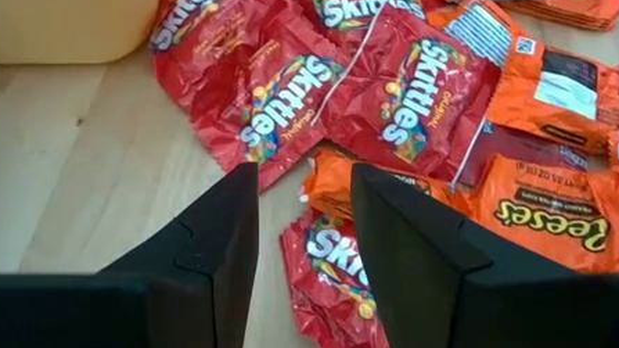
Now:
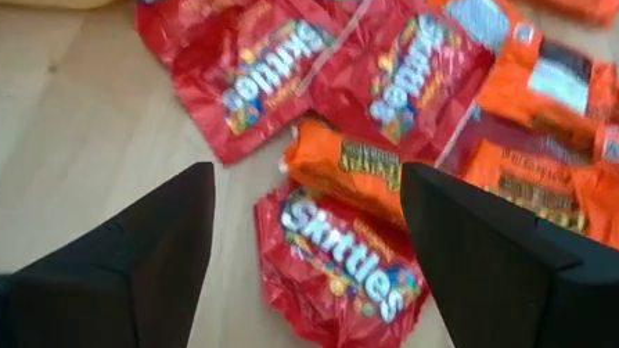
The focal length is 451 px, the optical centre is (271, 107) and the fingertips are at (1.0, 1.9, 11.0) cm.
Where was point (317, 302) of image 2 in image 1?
[348, 327]
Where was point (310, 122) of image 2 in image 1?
[326, 152]
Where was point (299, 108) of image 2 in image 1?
[315, 139]
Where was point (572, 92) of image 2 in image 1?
[581, 98]
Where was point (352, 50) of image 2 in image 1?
[360, 78]
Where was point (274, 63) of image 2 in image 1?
[287, 97]
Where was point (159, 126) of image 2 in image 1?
[184, 167]
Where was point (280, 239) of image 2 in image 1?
[307, 267]
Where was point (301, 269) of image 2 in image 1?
[330, 295]
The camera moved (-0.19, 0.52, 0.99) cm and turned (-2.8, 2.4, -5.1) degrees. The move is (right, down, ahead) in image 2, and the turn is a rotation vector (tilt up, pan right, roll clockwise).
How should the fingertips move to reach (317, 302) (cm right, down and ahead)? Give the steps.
Match in image 1: (348, 327)
Lens distortion: small
With the camera's turn undone = (348, 327) rotated by (2.8, -2.4, 5.1) degrees = (309, 304)
Parallax in x = 309 − 317 = -8 px, too small to triangulate
Estimated depth ≈ 16.0 cm
Right of the camera = (x − centre x) × depth ÷ focal length = (317 − 271) × 16.0 ÷ 451 = 1.6 cm
Down from the camera = (y − centre y) × depth ÷ focal length = (302 − 107) × 16.0 ÷ 451 = 6.9 cm
From the fingertips = (right, down, depth) − fingertips = (1.6, 6.9, 16.0) − (1.0, 1.9, 11.0) = (0.6, 5.0, 5.0) cm
Would the fingertips close on that exact spot? no
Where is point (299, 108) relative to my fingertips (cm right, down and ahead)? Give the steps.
Match in image 1: (315, 139)
Lens distortion: small, but the point shifts too little to triangulate reliably
Estimated depth ≈ 20.3 cm
Right of the camera = (x − centre x) × depth ÷ focal length = (299 − 271) × 20.3 ÷ 451 = 1.3 cm
Down from the camera = (y − centre y) × depth ÷ focal length = (108 − 107) × 20.3 ÷ 451 = 0.0 cm
From the fingertips = (right, down, depth) − fingertips = (1.3, 0.0, 20.3) − (1.0, 1.9, 11.0) = (0.3, -1.9, 9.3) cm
Would the fingertips close on that exact spot? no
